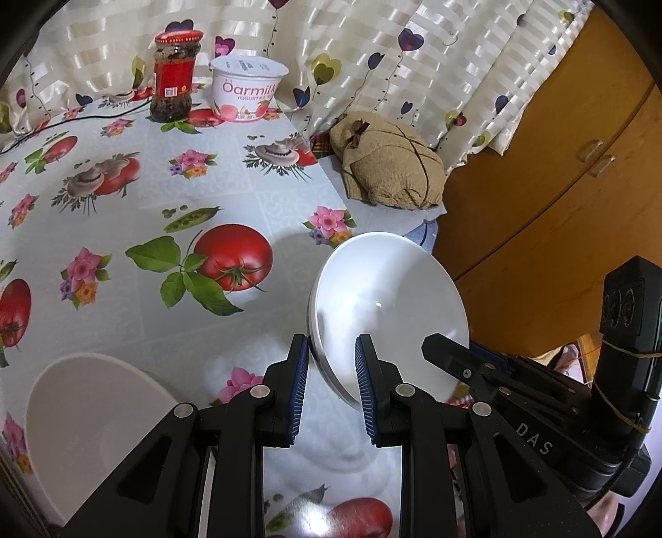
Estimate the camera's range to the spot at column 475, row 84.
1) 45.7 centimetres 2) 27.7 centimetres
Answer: 1) 45.7 centimetres
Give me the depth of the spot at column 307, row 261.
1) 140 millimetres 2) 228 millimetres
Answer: 2) 228 millimetres
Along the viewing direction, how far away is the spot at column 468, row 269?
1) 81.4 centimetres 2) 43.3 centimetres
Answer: 1) 81.4 centimetres
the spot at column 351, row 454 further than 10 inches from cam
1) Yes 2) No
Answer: 2) No
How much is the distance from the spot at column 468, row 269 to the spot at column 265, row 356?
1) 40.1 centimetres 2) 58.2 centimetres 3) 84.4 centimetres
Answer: 3) 84.4 centimetres
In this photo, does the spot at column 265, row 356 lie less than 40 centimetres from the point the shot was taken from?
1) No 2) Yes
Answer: 2) Yes
